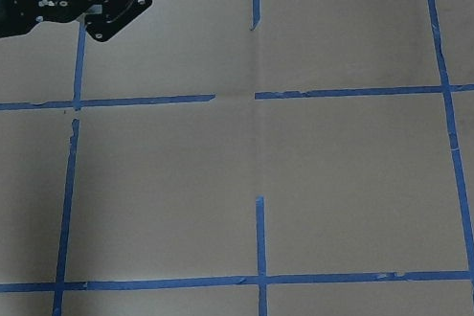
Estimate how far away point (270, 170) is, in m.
0.84
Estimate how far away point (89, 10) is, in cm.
48.0
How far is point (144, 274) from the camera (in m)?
0.80
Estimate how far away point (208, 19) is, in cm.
93.9
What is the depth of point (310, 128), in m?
0.86
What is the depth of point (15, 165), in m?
0.86
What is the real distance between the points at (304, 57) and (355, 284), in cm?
30.4
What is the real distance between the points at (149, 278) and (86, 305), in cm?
7.9
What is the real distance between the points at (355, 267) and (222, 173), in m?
0.20
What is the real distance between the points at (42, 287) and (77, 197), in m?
0.11
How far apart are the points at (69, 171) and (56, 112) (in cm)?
8.9
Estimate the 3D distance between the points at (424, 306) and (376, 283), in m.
0.06
